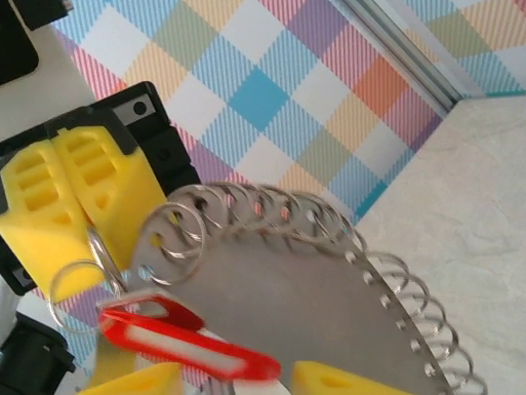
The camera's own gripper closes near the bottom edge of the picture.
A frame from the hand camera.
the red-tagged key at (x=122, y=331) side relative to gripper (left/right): Left.
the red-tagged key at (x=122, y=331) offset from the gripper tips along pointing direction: 16 mm.
